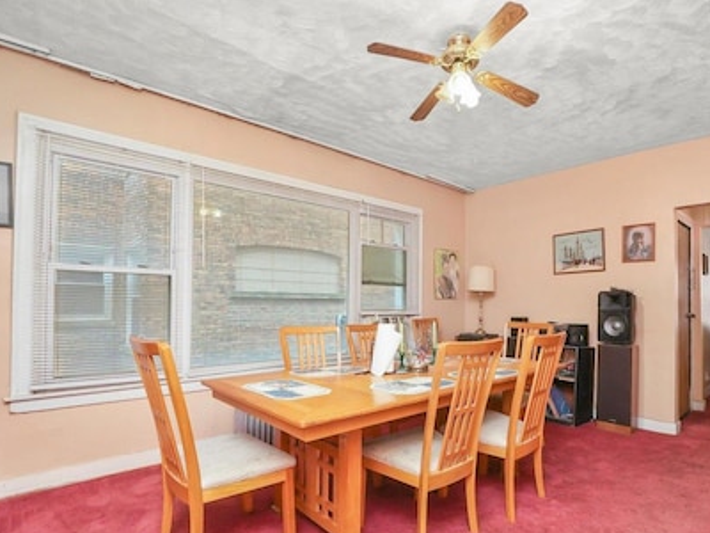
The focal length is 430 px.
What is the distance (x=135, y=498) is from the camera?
2.47 m

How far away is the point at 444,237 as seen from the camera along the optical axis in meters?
5.20

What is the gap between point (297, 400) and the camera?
6.13ft

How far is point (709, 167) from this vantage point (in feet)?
11.5

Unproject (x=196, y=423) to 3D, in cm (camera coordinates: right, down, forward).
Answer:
(-117, 119, 322)

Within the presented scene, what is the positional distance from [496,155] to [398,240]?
1332mm

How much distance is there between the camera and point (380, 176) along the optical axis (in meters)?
4.61

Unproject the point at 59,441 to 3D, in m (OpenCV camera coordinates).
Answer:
(-1.79, 1.09, 2.69)

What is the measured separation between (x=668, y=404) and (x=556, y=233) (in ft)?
6.45

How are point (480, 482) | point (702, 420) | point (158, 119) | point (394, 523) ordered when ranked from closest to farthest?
point (394, 523) → point (480, 482) → point (158, 119) → point (702, 420)

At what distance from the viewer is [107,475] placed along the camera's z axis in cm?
279

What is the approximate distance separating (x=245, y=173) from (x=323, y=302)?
1.32m

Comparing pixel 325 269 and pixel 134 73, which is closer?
pixel 134 73

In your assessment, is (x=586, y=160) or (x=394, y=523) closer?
(x=394, y=523)

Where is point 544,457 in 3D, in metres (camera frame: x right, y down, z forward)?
(1.42, 1.43, 2.96)

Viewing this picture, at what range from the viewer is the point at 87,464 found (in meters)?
2.75

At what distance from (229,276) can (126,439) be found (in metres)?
1.34

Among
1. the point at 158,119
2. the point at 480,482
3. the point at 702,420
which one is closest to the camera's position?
the point at 480,482

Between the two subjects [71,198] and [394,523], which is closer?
[394,523]

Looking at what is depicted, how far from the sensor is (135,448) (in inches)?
115

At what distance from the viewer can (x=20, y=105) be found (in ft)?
9.12

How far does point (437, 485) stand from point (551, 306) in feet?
10.8

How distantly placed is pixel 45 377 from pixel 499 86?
10.3 feet
